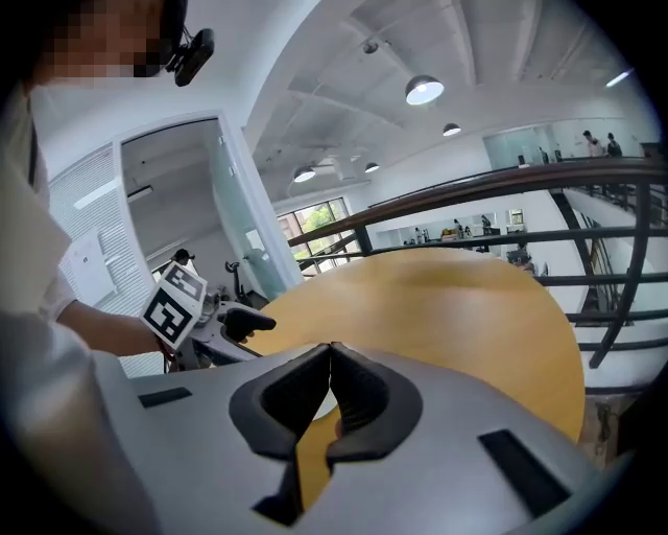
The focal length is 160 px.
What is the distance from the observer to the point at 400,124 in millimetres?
4122

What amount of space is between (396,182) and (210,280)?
6.889 metres

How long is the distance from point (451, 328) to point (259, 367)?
0.334 m

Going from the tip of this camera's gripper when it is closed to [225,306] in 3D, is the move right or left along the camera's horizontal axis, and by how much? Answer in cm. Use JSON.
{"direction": "left", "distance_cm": 18.1}

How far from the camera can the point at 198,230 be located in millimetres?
2885

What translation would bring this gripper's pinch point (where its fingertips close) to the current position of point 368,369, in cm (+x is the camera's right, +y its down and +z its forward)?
(2.5, 0.0, -3.7)

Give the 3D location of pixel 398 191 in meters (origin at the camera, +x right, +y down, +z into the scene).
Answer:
(2.555, -2.858, 5.640)

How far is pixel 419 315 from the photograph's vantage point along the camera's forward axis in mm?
326

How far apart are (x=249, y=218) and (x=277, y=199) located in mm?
3271

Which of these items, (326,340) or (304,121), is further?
(304,121)

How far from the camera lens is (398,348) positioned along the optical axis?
27.3 centimetres

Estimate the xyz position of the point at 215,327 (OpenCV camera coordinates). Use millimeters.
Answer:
(-162, 87, 178)

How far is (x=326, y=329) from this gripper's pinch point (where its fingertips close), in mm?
336

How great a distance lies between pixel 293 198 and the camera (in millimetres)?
4322

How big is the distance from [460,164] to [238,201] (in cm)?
613.9

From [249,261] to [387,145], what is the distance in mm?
6133

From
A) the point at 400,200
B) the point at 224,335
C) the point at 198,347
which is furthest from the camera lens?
the point at 400,200

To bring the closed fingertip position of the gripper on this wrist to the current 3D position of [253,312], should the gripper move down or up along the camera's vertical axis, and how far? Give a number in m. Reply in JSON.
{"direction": "down", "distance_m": 0.037}

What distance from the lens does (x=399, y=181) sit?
5.425m

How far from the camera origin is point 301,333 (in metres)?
0.439

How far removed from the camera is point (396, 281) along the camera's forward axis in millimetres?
502

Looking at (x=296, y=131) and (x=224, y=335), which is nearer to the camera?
(x=224, y=335)

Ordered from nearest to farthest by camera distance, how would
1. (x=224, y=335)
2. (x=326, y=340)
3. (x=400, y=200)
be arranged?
(x=224, y=335)
(x=326, y=340)
(x=400, y=200)

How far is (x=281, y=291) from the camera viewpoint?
147.6 cm

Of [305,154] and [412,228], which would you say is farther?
[412,228]

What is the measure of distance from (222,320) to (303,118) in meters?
4.144

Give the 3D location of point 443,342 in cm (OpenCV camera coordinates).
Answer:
(20.1, 14.3, 23.7)
